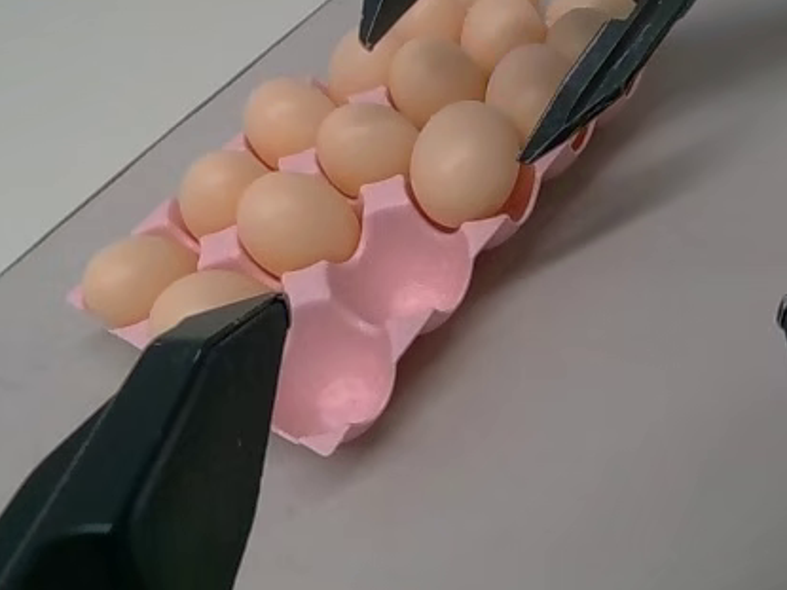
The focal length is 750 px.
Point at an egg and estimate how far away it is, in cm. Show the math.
Location: (465, 160)
Endpoints: (410, 165), (518, 165)
Size in the image = 518 - 410 = 108 px
Real size: about 3.8 cm
Distance = focal length * real size / size in the image = 750 * 3.8 / 108 = 26.4 cm
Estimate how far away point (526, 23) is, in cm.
32.9
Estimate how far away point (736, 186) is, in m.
0.286
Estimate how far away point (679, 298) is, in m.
0.255
